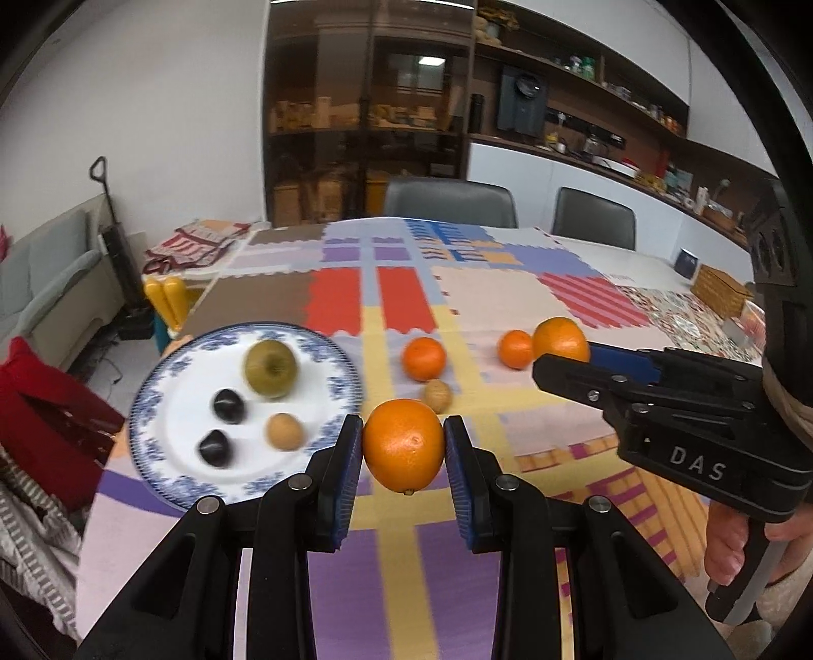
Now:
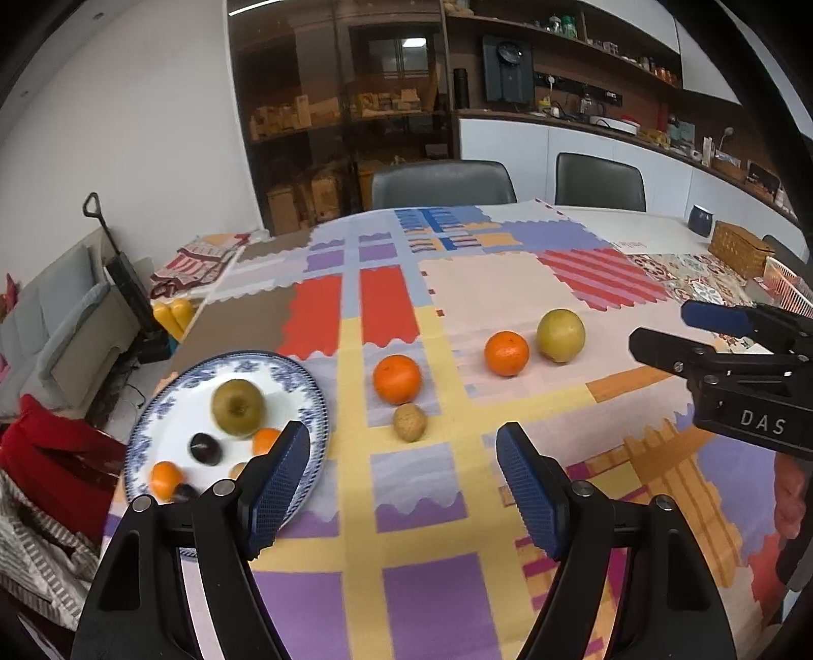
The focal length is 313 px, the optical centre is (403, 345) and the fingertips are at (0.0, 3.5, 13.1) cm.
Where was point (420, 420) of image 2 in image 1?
[446, 395]
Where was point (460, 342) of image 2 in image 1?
[473, 338]
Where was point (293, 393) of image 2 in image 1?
[322, 363]
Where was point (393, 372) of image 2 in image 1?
[422, 352]
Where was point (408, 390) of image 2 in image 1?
[435, 369]
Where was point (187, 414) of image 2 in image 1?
[205, 373]
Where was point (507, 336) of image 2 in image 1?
[519, 334]
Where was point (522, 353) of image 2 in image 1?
[531, 349]
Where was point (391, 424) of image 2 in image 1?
[418, 397]
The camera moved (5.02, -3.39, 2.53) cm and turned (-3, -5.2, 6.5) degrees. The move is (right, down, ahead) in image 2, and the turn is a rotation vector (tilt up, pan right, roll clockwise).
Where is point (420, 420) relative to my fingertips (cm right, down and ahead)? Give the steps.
In image 1: (446, 395)
Lens distortion: small
With the camera's turn undone = (446, 395) rotated by (3, 5.2, -6.5) degrees = (480, 372)
Parallax in x = 480 - 420 = 60 px
Pixels from centre = 480 - 403 = 77 px
Depth = (focal length * move right - pixels from centre * move ahead) / parallax = (313 * 5.02 - 77 * 2.53) / 60 = (1571.26 - 194.81) / 60 = 1376.45 / 60 = 22.9 cm
Right of the camera ~ 1.3 cm
Down from the camera ~ 5.7 cm
From the fingertips = (right, down, depth) - fingertips = (1.3, 5.7, 22.9) - (0.0, 3.5, 13.1) = (1.3, 2.2, 9.8) cm
If I closed now, would that point be between the fingertips? no
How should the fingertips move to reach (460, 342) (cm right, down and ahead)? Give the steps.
In image 1: (473, 338)
Lens distortion: small
With the camera's turn undone = (473, 338) rotated by (3, 5.2, -6.5) degrees = (502, 311)
Parallax in x = 502 - 460 = 42 px
Pixels from centre = 502 - 403 = 99 px
Depth = (focal length * move right - pixels from centre * move ahead) / parallax = (313 * 5.02 - 99 * 2.53) / 42 = (1571.26 - 250.47) / 42 = 1320.79 / 42 = 31.4 cm
Right of the camera = (x - centre x) * depth / focal length = (460 - 403) * 31.4 / 313 = 5.7 cm
Down from the camera = (y - centre y) * depth / focal length = (342 - 345) * 31.4 / 313 = -0.3 cm
From the fingertips = (right, down, depth) - fingertips = (5.7, -0.3, 31.4) - (0.0, 3.5, 13.1) = (5.7, -3.8, 18.3) cm
If I closed now, would that point be between the fingertips? no
